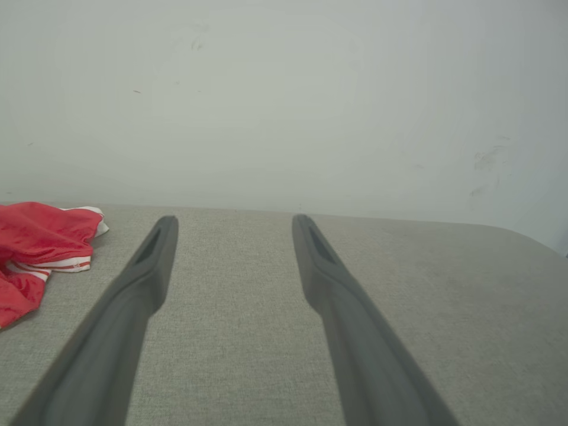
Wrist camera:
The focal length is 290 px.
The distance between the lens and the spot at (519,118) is 76 cm.
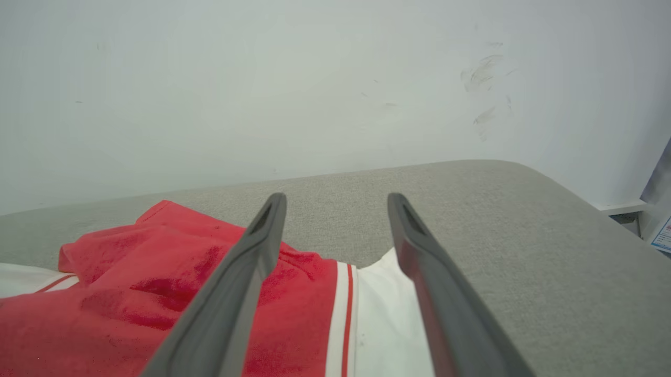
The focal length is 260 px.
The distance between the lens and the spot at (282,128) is 55 cm.
